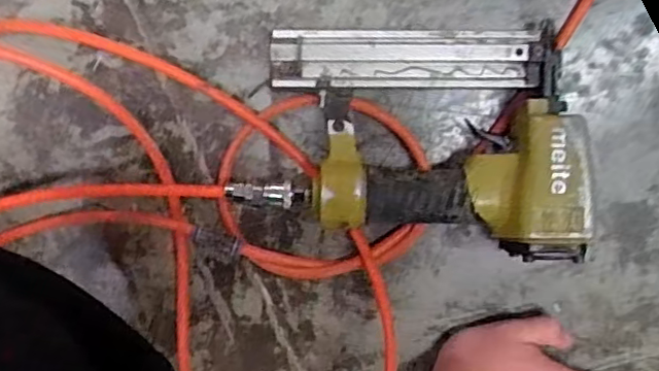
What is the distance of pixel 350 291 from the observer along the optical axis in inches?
20.46

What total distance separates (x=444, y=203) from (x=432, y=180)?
18 mm

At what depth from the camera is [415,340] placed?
523mm

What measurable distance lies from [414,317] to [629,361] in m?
0.182

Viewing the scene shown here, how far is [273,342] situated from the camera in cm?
52.4

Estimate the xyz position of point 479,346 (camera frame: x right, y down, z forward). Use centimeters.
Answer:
(11.4, 12.3, 49.0)

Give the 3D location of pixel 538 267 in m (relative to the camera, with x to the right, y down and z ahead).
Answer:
(0.168, 0.066, 0.518)

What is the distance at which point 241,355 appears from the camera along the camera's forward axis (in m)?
0.525

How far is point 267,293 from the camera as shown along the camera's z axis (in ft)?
1.696

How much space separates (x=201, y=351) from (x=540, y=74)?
13.47 inches

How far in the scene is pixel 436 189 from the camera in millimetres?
454

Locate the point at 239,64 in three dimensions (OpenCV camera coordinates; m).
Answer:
(-0.070, -0.094, 0.501)

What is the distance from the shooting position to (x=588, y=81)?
1.628 feet

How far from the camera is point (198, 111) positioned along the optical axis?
0.502 meters

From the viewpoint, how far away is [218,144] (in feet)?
1.654

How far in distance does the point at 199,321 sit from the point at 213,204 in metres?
0.097

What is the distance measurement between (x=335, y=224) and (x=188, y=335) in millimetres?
163

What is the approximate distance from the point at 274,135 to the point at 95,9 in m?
0.168
